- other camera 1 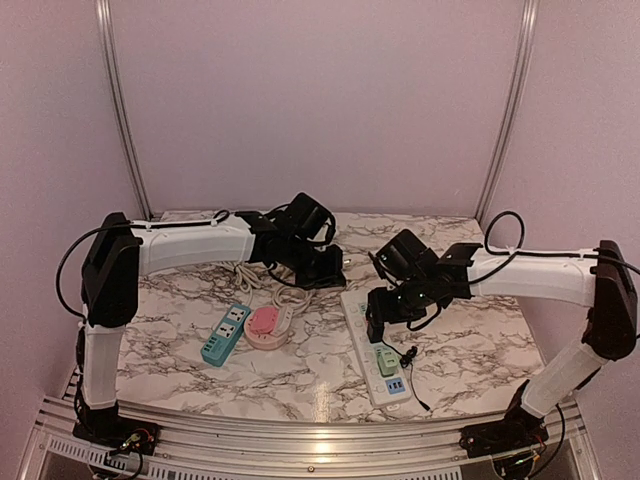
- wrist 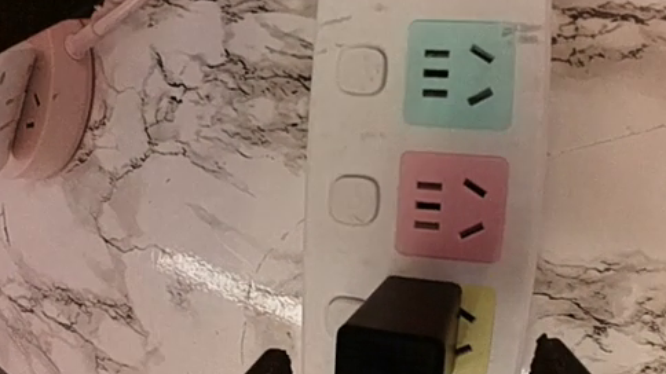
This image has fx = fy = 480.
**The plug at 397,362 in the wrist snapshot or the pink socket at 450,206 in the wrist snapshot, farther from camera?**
the pink socket

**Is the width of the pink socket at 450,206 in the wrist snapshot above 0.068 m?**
no

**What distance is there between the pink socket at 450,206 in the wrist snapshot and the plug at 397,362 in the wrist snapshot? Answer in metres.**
0.058 m

